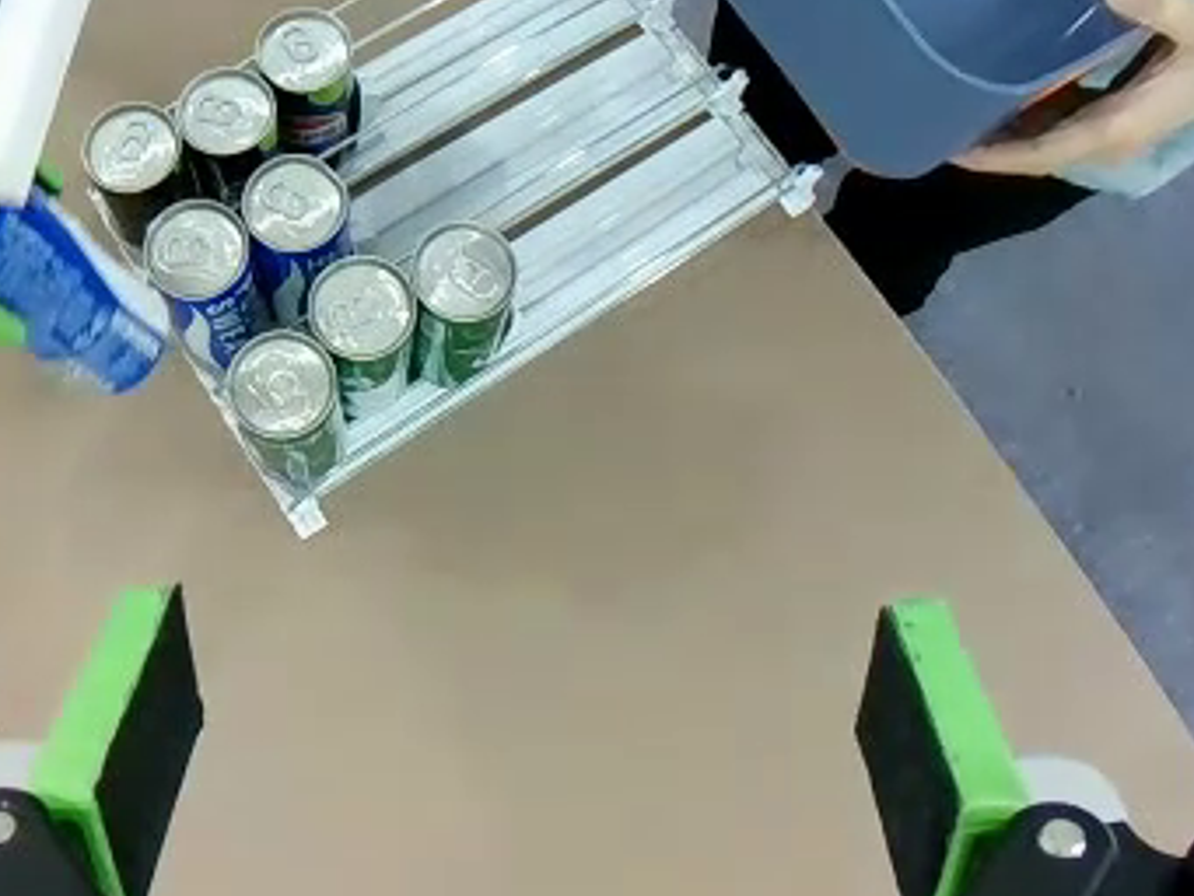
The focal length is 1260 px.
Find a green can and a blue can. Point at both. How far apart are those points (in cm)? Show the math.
Green can: pixel (460, 274), depth ≈ 60.3 cm
Blue can: pixel (197, 243), depth ≈ 59.4 cm
Difference in the image plane ≈ 12.7 cm
Depth difference = 60.3 − 59.4 = 0.9 cm
Distance = √(difference in the image plane² + depth difference²) = √(12.7² + 0.9²) = 12.7 cm
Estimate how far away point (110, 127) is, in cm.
63.0
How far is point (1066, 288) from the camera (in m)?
1.818
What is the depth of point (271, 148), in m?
0.654
